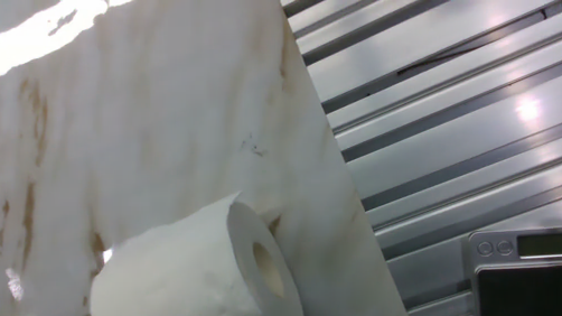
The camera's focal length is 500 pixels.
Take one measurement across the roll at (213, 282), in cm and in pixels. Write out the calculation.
Actual span ≈ 13.7 cm
Endpoints: (91, 313), (285, 265)
Apparent span = √((285 - 91)² + (313 - 265)²) = 200 px
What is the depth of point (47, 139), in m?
0.433
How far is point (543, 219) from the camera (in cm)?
35.1
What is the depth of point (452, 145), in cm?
36.4
